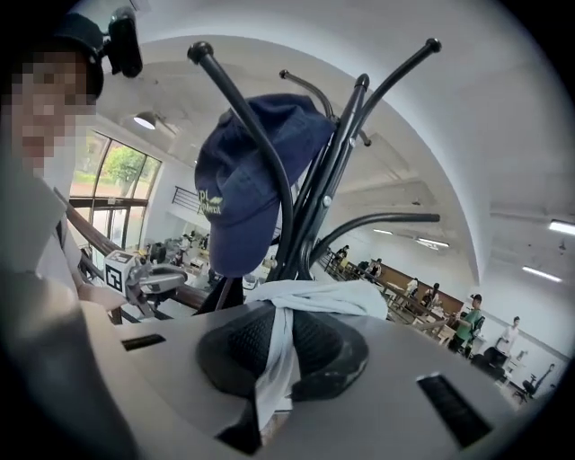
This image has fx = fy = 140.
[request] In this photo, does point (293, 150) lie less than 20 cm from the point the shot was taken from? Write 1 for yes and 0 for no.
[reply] 1
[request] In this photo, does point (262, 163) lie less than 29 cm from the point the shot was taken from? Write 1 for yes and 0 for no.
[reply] 1
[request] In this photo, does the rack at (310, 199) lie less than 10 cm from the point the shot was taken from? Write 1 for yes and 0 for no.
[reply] 0
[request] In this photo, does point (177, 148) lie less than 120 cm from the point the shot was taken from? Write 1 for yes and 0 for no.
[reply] 0
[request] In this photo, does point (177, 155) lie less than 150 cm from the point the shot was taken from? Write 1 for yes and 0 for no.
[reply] 0
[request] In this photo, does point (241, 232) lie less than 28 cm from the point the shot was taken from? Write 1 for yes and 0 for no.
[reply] 1
